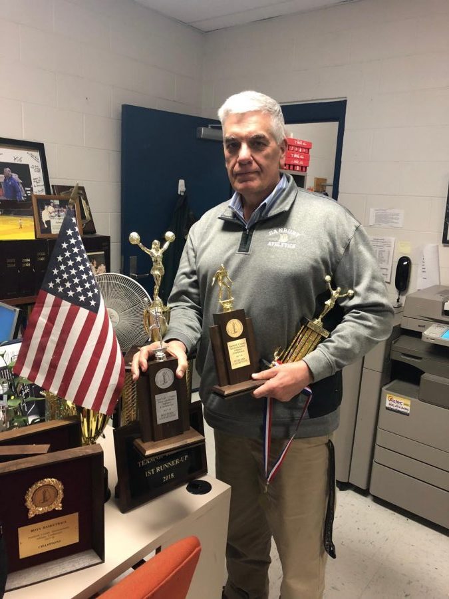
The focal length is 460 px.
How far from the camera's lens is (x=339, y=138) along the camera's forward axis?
290cm

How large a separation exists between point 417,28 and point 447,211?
1.01 m

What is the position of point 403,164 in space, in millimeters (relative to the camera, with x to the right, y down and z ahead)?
(1018, -767, 2631)

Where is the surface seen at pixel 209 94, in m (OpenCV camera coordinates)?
(-0.12, -1.57, 3.55)

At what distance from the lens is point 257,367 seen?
128 cm

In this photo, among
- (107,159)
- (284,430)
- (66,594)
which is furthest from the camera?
(107,159)

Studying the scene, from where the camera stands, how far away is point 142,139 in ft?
9.96

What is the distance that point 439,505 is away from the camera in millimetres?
2148

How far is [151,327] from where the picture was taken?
3.90 feet

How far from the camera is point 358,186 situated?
9.27ft

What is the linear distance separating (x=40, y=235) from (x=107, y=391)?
1.51 meters

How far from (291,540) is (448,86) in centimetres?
233

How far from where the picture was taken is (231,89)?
3.41 meters

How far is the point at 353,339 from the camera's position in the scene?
4.19ft

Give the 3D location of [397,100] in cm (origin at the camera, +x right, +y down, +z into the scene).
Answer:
(98, -113, 262)

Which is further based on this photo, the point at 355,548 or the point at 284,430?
the point at 355,548

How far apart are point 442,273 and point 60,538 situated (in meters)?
2.31

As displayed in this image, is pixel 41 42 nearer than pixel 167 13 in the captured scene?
Yes

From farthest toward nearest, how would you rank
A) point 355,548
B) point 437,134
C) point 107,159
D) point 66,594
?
point 107,159 → point 437,134 → point 355,548 → point 66,594

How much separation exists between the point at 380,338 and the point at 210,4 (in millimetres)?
2609

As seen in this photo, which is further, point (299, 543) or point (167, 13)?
point (167, 13)

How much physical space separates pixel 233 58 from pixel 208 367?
274 cm

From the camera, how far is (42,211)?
238 cm
